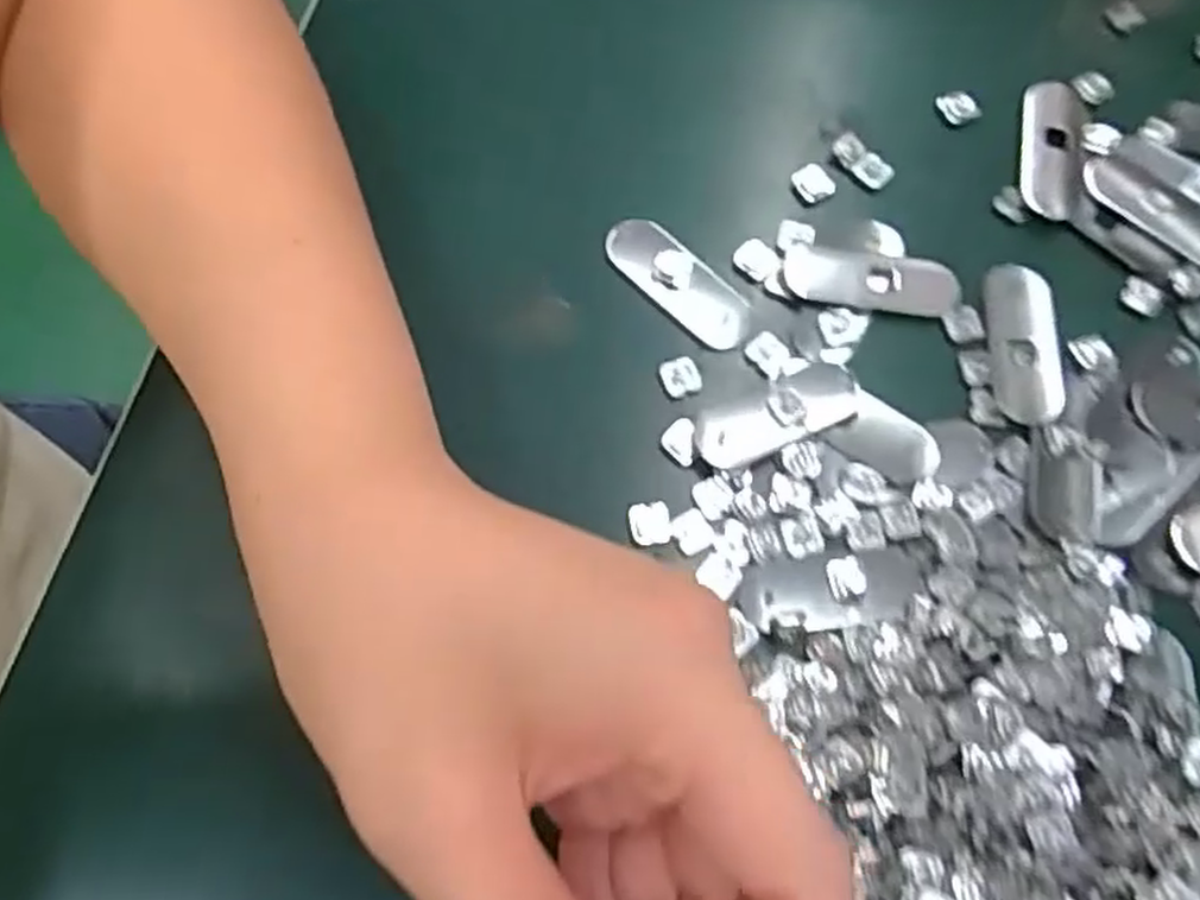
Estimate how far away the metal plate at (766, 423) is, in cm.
25.3
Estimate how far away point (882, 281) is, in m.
0.27
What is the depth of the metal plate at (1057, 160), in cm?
28.1
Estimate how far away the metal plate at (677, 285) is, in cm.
26.7
